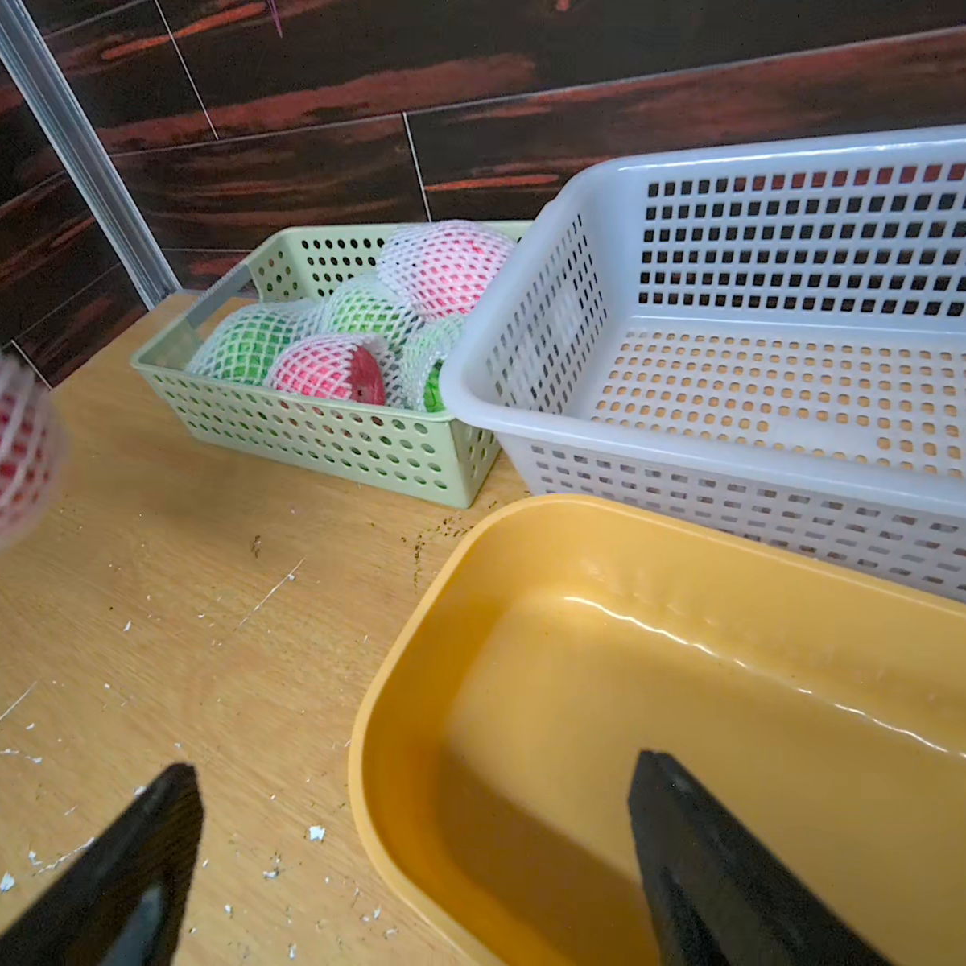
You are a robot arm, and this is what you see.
Query: Judging by the picture, is the yellow tub located at (712, 535) right of the gripper or left of it?
Result: right
Query: To reach where the yellow tub located at (712, 535) sits, must the green basket located at (327, 443) move closer to the camera or farther from the camera?
Result: closer
Query: Determine whether the green basket located at (327, 443) lies to the right or left of the gripper in image coordinates.
Result: left
